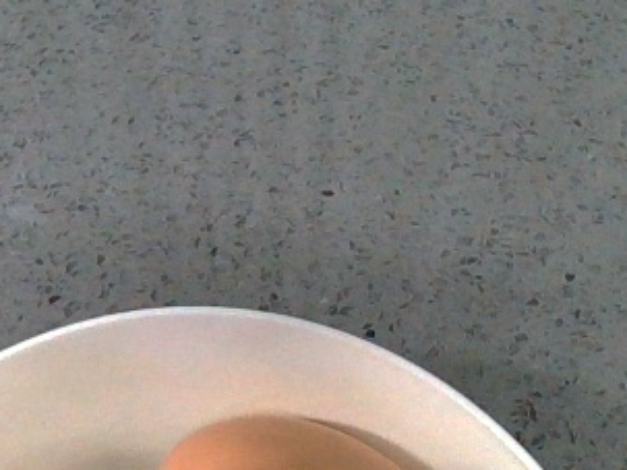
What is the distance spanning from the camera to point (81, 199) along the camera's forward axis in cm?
20.8

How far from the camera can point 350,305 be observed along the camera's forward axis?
0.623 feet

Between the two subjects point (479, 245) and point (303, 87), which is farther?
point (303, 87)

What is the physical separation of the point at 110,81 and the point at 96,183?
0.132ft

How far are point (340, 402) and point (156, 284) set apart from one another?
0.079 m

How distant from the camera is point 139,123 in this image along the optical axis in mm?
228

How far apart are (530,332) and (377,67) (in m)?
0.095

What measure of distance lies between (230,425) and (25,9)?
7.30 inches

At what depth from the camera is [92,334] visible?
0.412 feet

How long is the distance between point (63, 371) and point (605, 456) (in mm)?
110

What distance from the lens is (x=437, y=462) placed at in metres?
0.121

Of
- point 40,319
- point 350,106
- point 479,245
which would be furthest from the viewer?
point 350,106

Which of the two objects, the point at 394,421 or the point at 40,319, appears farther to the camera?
the point at 40,319

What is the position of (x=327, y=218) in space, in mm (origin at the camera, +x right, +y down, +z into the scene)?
(3, -4, 207)

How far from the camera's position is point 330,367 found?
126mm

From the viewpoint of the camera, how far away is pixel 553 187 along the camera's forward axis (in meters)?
0.218

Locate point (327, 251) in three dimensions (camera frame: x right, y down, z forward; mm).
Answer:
(3, 4, 201)

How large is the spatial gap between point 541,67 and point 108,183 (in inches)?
4.97

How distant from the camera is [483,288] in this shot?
19.5cm

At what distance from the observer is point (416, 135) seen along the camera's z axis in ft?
0.748

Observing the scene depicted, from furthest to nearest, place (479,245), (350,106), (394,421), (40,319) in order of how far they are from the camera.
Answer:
(350,106)
(479,245)
(40,319)
(394,421)

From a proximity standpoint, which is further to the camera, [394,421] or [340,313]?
[340,313]

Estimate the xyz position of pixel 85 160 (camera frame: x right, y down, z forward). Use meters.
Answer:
(-0.060, -0.020, 0.218)
